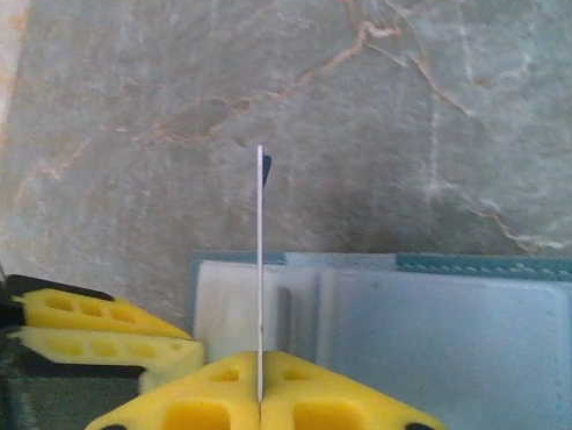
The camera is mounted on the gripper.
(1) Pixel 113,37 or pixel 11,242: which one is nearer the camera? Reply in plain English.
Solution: Going with pixel 113,37.
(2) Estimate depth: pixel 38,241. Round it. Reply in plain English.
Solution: It's roughly 35 centimeters from the lens.
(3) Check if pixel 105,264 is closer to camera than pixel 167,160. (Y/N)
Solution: N
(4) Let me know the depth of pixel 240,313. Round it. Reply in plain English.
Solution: About 16 centimeters.
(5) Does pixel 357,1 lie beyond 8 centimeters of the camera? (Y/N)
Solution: Y
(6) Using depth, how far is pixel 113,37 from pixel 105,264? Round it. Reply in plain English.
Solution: Looks like 14 centimeters.
